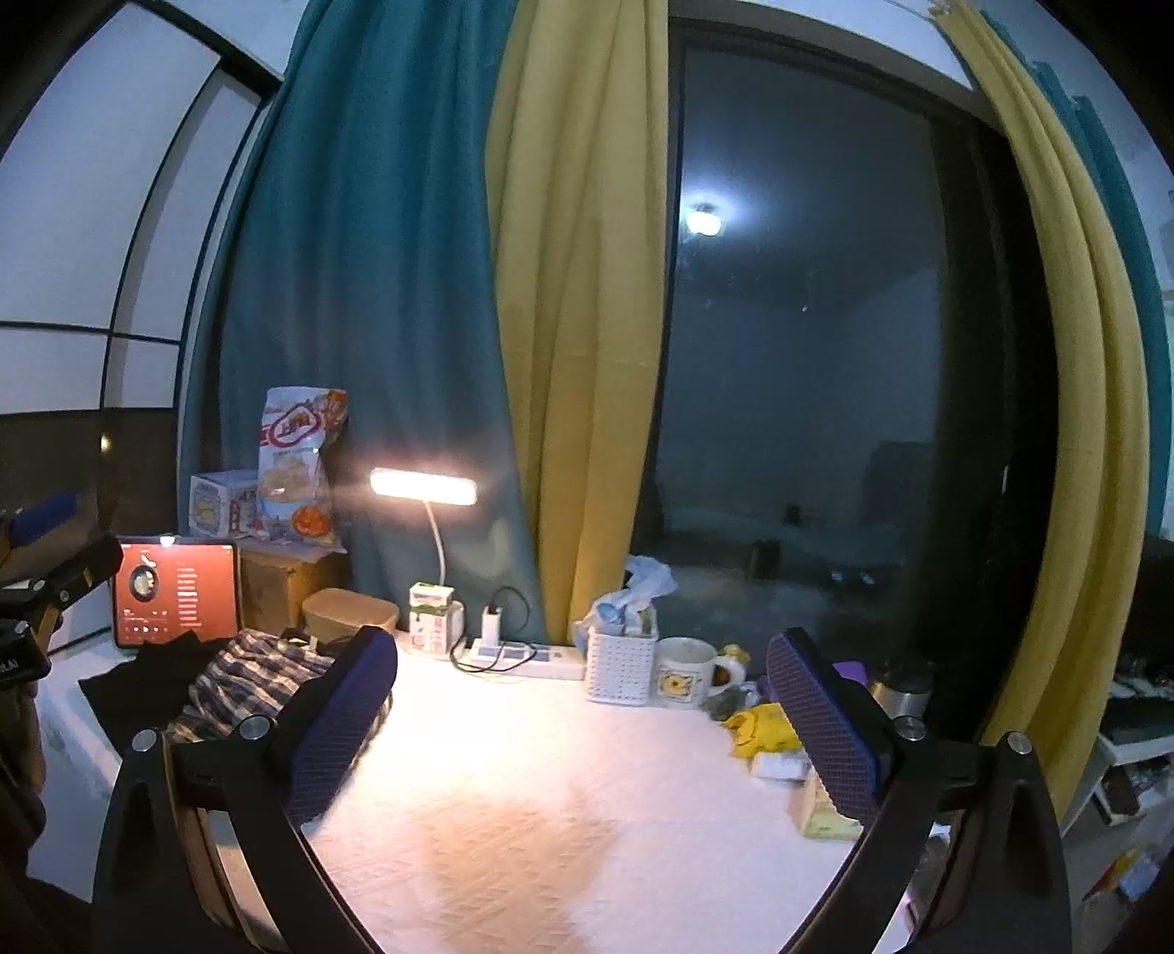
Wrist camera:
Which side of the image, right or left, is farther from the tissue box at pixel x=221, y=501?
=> right
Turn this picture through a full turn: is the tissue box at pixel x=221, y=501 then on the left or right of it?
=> left
